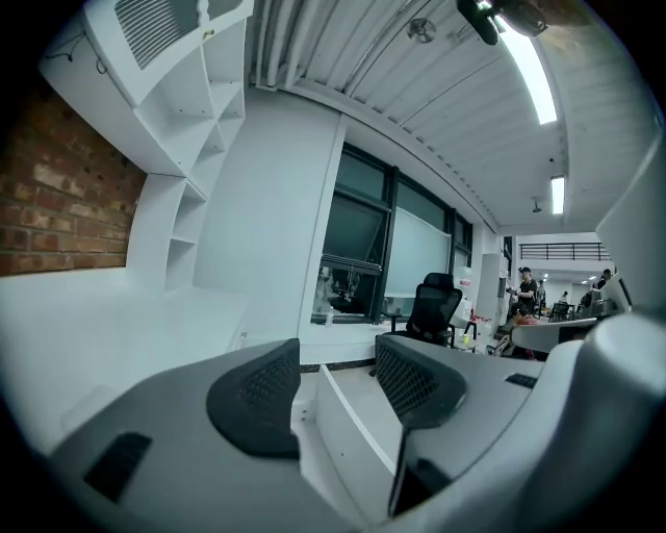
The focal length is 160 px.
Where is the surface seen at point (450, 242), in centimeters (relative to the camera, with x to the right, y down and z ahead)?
(212.4, -43.9, 250.1)

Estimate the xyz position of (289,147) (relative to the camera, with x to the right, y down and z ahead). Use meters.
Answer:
(-0.368, -0.981, 1.095)

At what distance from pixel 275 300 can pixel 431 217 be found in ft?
8.568

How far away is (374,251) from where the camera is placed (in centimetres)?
191.6

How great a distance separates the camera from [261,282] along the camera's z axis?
3.546ft

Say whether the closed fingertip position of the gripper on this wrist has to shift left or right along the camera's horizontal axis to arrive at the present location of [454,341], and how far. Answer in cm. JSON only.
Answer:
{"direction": "right", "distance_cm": 117.4}

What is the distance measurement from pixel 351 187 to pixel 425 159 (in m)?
1.137

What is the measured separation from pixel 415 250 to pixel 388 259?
60.6cm

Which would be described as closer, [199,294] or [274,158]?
[199,294]

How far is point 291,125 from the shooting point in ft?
3.543

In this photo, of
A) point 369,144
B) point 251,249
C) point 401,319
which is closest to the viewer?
point 251,249

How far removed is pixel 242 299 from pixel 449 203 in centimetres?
332.3

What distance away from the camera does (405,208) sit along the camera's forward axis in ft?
6.694

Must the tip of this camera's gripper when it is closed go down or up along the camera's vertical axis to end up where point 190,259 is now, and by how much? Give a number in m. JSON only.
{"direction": "up", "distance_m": 0.086}

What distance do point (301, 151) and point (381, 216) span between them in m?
1.195

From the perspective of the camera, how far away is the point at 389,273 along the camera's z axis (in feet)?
6.317

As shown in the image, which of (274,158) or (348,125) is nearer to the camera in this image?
(274,158)

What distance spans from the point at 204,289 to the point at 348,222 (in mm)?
1452

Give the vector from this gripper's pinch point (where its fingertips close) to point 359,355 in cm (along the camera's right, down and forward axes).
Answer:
(24.6, 85.8, 135.0)

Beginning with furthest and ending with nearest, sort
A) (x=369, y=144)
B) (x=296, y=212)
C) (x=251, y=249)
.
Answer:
(x=369, y=144) → (x=296, y=212) → (x=251, y=249)

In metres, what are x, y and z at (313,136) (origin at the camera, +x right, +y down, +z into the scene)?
(-0.185, -1.156, 1.171)

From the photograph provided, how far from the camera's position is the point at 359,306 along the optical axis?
1880mm

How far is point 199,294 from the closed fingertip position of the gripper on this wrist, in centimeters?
82.5

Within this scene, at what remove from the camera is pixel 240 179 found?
0.965m

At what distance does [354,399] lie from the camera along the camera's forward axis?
102.4cm

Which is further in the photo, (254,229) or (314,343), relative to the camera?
(314,343)

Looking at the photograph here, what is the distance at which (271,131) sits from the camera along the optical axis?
1014mm
